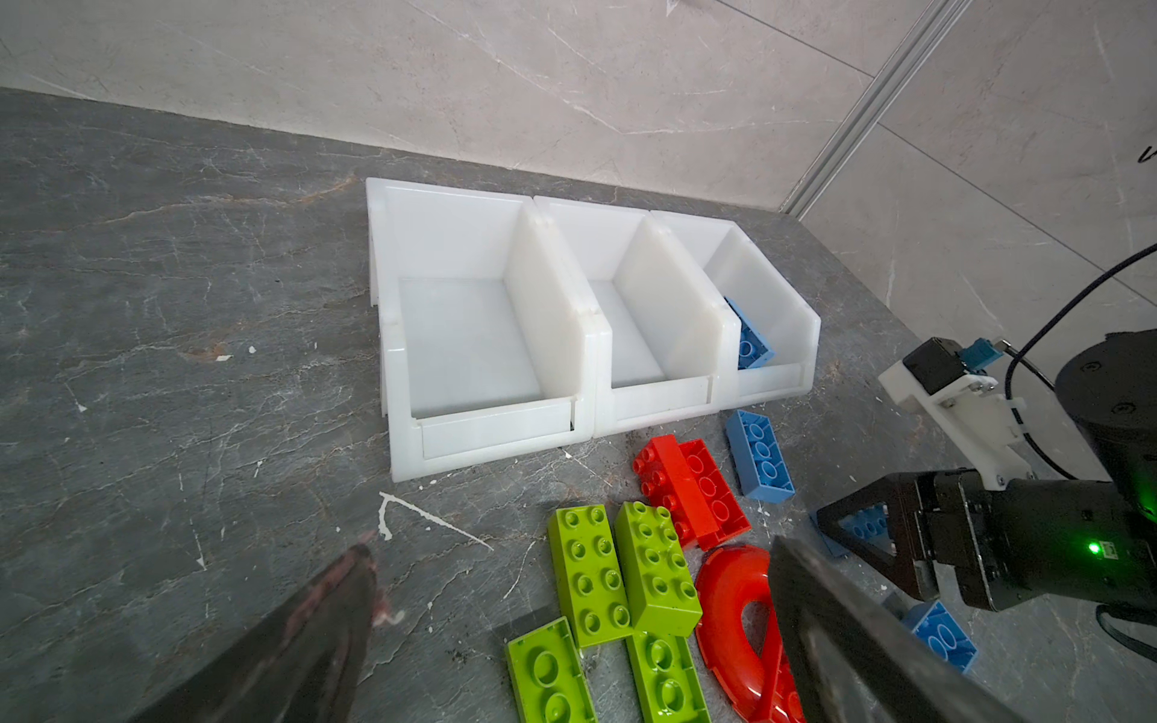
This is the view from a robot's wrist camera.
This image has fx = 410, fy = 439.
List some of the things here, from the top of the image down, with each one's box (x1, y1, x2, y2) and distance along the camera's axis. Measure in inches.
- white plastic bin: [366, 178, 609, 480]; 12.5 in
- white plastic bin: [535, 197, 740, 436]; 14.1 in
- white plastic bin: [652, 211, 820, 408]; 16.8 in
- blue toy brick: [725, 297, 774, 370]; 14.5 in
- blue toy brick: [726, 410, 795, 503]; 12.0 in
- red toy brick: [633, 435, 751, 550]; 10.4 in
- green toy brick: [615, 502, 702, 637]; 7.9 in
- blue toy brick: [809, 504, 891, 558]; 12.0 in
- green toy brick: [548, 505, 632, 648]; 8.3 in
- green toy brick: [507, 618, 597, 723]; 7.5 in
- green toy brick: [627, 632, 710, 723]; 8.1 in

